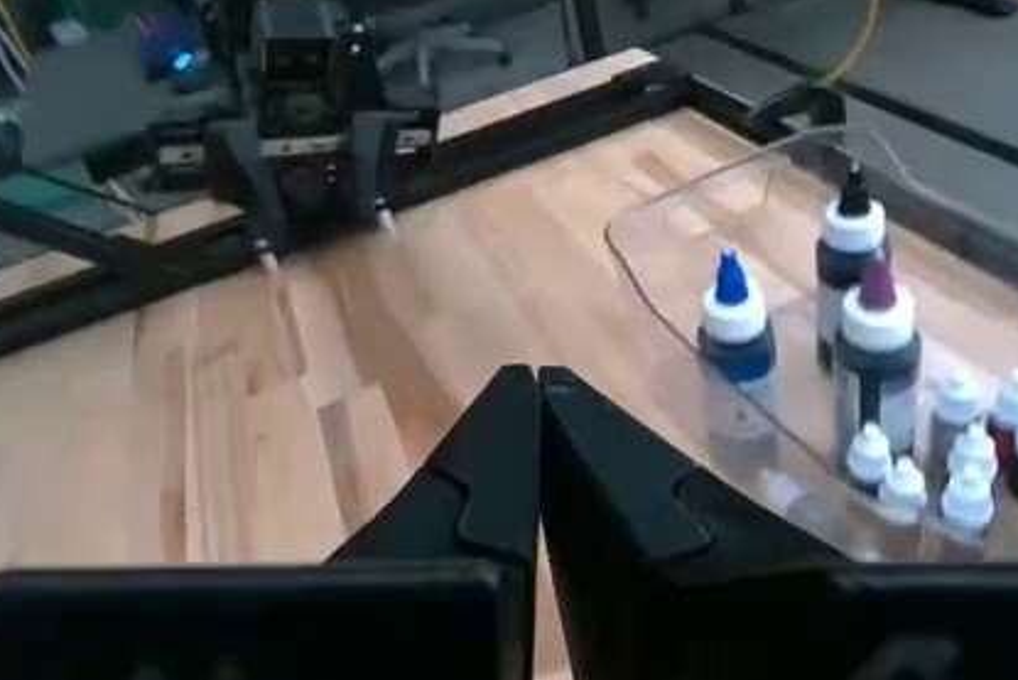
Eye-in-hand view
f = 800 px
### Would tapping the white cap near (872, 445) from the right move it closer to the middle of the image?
yes

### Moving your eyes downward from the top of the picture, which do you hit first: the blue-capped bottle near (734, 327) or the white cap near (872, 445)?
the blue-capped bottle

